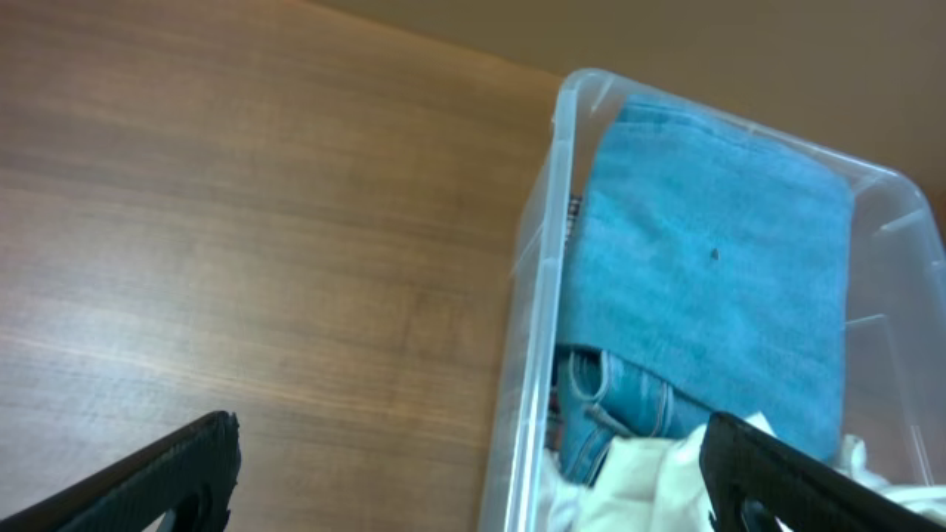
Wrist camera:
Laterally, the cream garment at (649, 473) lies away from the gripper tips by 8.4 cm right.
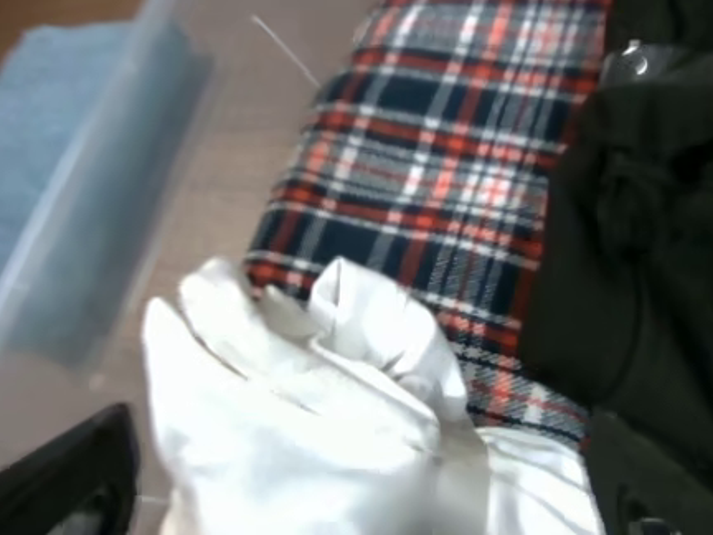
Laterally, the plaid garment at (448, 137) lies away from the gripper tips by 2.9 cm right.
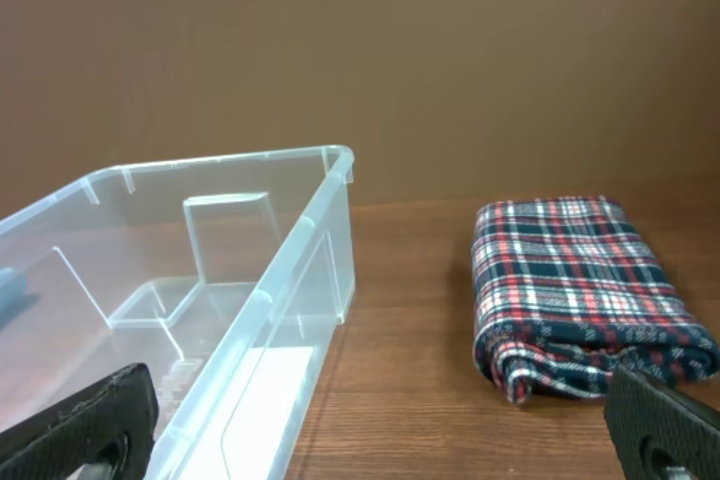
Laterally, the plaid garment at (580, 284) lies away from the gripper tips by 13.6 cm right.
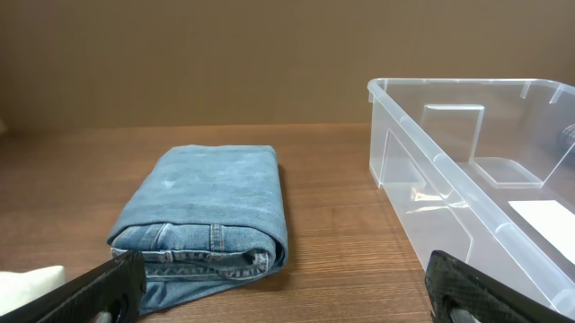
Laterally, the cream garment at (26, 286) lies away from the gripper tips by 19.6 cm left.
